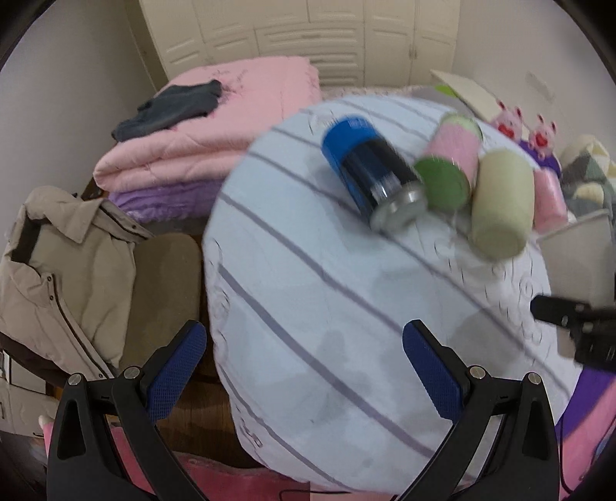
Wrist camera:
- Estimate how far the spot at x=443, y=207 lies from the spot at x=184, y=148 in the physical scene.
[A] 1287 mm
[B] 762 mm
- B
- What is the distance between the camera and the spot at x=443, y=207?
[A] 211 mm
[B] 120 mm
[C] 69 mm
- A
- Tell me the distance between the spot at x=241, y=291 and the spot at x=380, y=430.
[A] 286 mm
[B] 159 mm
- B
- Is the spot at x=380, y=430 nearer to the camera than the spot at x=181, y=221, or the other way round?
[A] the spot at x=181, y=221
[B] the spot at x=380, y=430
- B
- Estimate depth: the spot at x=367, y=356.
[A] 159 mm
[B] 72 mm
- A
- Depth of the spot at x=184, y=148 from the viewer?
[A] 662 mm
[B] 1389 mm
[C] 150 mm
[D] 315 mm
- A
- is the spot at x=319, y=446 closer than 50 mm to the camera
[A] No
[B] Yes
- A
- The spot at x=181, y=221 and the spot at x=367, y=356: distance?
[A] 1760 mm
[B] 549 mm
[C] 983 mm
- C
